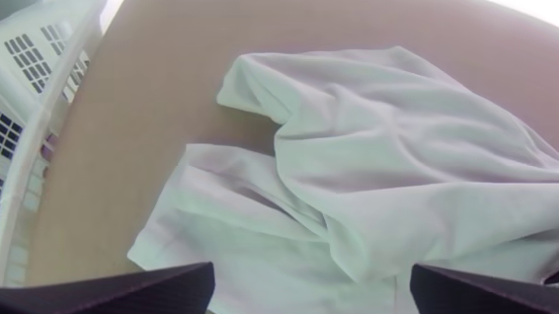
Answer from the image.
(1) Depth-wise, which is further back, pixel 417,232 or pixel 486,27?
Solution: pixel 486,27
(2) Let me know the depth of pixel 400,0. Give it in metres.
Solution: 0.448 meters
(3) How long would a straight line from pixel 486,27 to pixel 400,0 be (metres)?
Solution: 0.146 meters
